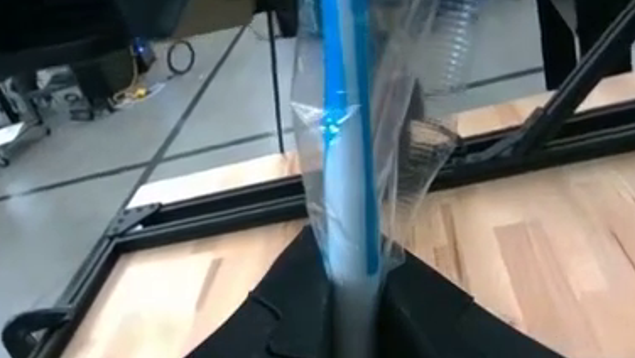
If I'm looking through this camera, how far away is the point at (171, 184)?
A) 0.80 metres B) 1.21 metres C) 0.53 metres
A
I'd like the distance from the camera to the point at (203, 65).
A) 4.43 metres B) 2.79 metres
A
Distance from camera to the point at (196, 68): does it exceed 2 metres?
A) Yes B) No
A
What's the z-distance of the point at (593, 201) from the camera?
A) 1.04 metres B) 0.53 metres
B
